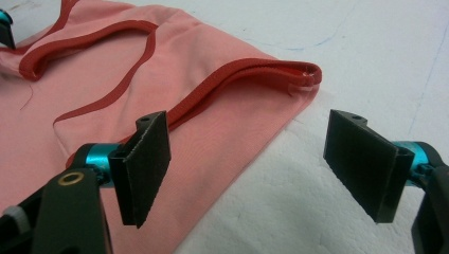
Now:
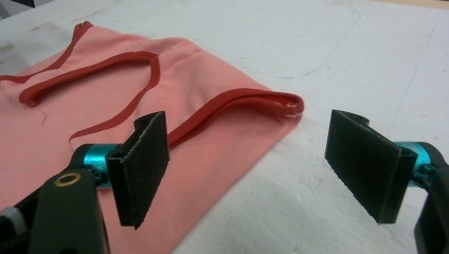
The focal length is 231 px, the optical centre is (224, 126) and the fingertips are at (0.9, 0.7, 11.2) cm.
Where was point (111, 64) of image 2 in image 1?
[109, 32]
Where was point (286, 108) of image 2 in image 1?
[302, 78]
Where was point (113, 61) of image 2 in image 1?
[111, 30]
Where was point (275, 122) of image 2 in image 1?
[287, 97]
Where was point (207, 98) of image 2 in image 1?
[209, 71]
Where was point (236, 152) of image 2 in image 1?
[245, 133]
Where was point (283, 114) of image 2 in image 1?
[297, 87]
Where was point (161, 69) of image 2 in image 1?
[156, 42]
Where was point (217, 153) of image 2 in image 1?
[223, 134]
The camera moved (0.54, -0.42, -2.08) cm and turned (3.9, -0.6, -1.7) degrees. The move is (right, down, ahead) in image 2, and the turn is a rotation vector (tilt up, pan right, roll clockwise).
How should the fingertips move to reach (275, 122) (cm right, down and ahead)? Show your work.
In image 1: (287, 97)
Lens distortion: small
Corrected for the turn = (287, 97) rotated by (-3.9, 0.6, 1.7) degrees = (290, 115)
Shift in x = 290 − 275 = 15 px
Pixels from centre = 290 − 224 = 66 px
Depth = (focal length × move right − pixels from centre × move ahead) ÷ shift = (231 × 0.54 − 66 × (-2.08)) ÷ 15 = (124.74 − (-137.28)) ÷ 15 = 262.02 ÷ 15 = 17.5 cm
Right of the camera = (x − centre x) × depth ÷ focal length = (275 − 224) × 17.5 ÷ 231 = 3.9 cm
Down from the camera = (y − centre y) × depth ÷ focal length = (122 − 126) × 17.5 ÷ 231 = -0.3 cm
From the fingertips = (right, down, depth) − fingertips = (3.9, -0.3, 17.5) − (0.9, 0.7, 11.2) = (3.0, -1.0, 6.3) cm
Would closing now pinch that exact spot? no
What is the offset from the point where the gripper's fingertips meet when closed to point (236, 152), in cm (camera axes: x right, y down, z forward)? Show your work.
In image 1: (245, 133)
Lens distortion: small
Corrected for the turn = (245, 133) rotated by (-3.9, 0.6, 1.7) degrees = (247, 149)
Shift in x = 247 − 236 = 11 px
Pixels from centre = 247 − 224 = 23 px
Depth = (focal length × move right − pixels from centre × move ahead) ÷ shift = (231 × 0.54 − 23 × (-2.08)) ÷ 11 = (124.74 − (-47.84)) ÷ 11 = 172.58 ÷ 11 = 15.7 cm
Right of the camera = (x − centre x) × depth ÷ focal length = (236 − 224) × 15.7 ÷ 231 = 0.8 cm
Down from the camera = (y − centre y) × depth ÷ focal length = (152 − 126) × 15.7 ÷ 231 = 1.8 cm
From the fingertips = (right, down, depth) − fingertips = (0.8, 1.8, 15.7) − (0.9, 0.7, 11.2) = (-0.1, 1.1, 4.5) cm
Would closing now pinch that exact spot? no
